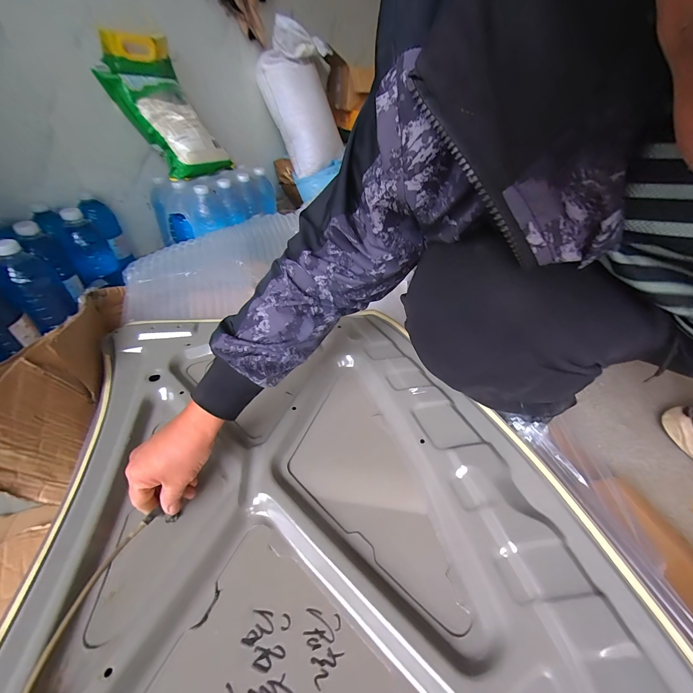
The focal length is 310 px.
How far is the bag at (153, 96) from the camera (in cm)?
98.7
